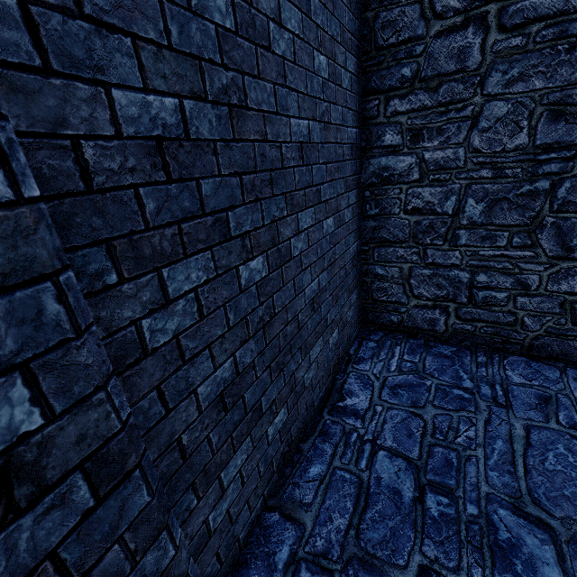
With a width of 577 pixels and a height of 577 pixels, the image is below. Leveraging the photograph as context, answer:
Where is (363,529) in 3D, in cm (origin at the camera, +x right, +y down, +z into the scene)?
(63, 200, 240)

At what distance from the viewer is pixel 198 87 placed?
4.89 ft

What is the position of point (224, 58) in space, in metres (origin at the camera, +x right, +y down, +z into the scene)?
(-0.36, -1.30, 1.63)

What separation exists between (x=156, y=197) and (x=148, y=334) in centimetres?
65

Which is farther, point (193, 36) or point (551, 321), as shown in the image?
point (551, 321)

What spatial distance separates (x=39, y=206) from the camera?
2.46 ft

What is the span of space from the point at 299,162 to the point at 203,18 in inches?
47.7

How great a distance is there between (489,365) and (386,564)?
295 cm

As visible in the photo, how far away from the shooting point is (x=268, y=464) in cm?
259

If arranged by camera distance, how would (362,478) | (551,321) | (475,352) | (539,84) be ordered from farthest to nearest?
(475,352)
(551,321)
(539,84)
(362,478)

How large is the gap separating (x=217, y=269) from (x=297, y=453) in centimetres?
237

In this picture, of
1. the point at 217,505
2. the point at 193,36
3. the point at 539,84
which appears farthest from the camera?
the point at 539,84

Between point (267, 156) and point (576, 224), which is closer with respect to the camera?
point (267, 156)

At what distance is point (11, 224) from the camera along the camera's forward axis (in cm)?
68

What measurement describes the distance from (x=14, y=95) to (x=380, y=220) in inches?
162

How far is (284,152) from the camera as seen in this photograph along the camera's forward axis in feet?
7.49

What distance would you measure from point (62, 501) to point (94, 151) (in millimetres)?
1175

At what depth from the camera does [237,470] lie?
2.17 metres

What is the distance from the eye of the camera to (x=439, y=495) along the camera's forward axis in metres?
2.57

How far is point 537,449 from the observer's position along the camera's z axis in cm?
287

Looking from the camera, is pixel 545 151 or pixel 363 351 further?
pixel 363 351

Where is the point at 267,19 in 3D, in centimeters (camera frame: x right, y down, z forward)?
(-14, -179, 192)

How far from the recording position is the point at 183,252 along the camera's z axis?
151 centimetres
